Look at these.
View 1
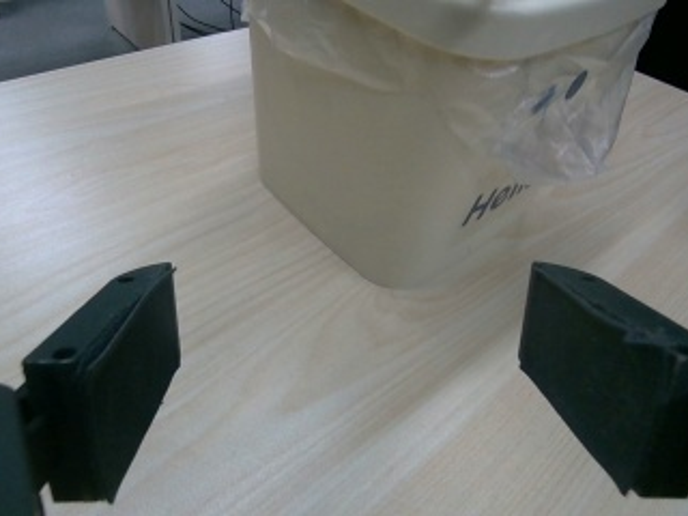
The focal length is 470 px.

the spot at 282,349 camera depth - 9 in
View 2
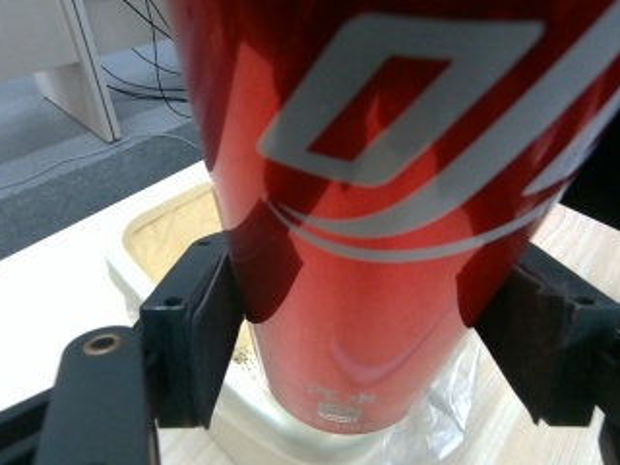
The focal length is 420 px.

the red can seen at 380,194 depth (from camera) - 2 in
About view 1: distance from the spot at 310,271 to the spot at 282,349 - 2 in
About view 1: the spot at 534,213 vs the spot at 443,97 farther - the spot at 534,213
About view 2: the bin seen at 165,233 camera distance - 9 in
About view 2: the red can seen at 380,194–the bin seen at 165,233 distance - 8 in
